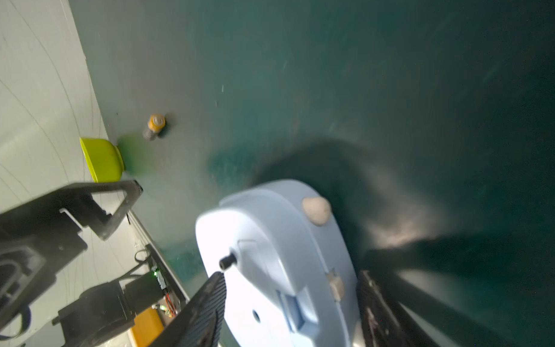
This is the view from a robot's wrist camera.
Q: Any idea how far the point at (202, 242) is from the point at (102, 36)?
[A] 8.7 centimeters [B] 39.8 centimeters [C] 18.6 centimeters [D] 85.3 centimeters
A: [B]
Q: So how far away from us is the point at (444, 127) in this picture?
[A] 6.7 centimeters [B] 16.2 centimeters [C] 10.4 centimeters
A: [A]
Q: Quick one: how much further out is the point at (111, 18) than the point at (64, 259)?
[A] 8.0 centimeters [B] 11.4 centimeters
A: [A]
